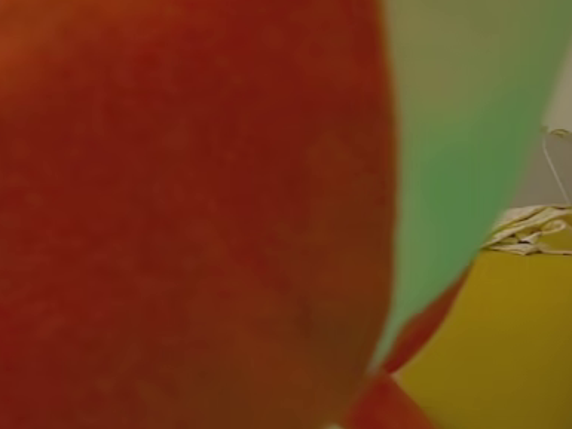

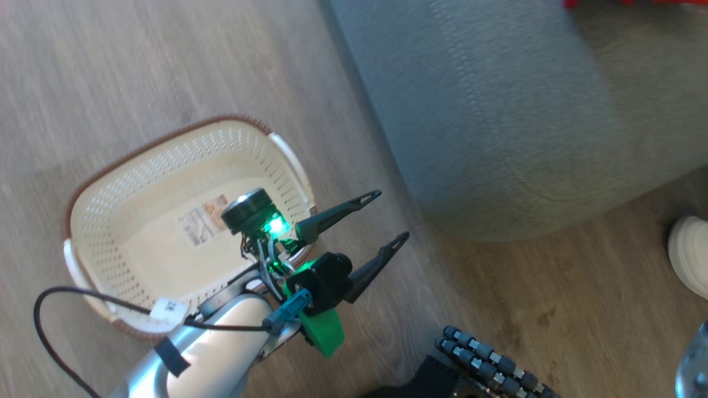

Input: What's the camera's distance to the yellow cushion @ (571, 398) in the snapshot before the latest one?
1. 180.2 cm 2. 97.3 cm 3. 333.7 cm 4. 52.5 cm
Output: 2. 97.3 cm
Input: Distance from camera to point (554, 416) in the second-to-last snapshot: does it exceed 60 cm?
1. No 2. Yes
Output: 2. Yes
